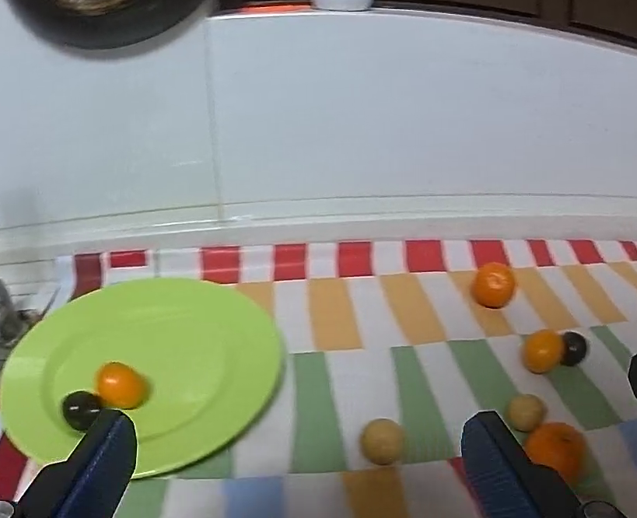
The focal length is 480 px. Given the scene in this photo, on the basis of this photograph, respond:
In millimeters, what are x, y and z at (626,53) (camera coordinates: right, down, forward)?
(357, -243, 432)

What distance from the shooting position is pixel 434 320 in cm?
40.4

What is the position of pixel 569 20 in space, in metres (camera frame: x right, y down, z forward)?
(0.307, -0.295, 0.474)

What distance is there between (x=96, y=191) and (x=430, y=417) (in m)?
0.375

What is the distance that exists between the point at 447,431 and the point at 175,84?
0.367m

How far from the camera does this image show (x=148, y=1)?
334 mm

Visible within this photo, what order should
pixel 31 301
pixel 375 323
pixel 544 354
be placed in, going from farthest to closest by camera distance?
pixel 31 301
pixel 375 323
pixel 544 354

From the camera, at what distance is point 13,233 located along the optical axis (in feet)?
1.465

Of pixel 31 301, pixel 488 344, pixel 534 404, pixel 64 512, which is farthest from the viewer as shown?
pixel 31 301

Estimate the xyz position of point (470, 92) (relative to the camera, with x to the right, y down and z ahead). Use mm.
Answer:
(154, -168, 444)

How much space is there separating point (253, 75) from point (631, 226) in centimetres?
49.6

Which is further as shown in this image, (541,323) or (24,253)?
(24,253)

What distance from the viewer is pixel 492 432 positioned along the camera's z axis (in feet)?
0.312

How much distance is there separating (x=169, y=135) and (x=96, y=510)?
15.78 inches

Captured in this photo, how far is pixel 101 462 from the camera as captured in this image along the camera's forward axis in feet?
0.275

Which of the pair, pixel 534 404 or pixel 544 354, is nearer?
pixel 534 404

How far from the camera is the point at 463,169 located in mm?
485

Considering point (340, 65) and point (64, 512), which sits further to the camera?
point (340, 65)

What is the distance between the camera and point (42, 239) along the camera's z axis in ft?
1.479

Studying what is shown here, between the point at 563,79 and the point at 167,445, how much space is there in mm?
506

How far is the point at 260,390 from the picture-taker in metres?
0.306

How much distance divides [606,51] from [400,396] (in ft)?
1.434

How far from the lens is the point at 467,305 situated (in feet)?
1.385
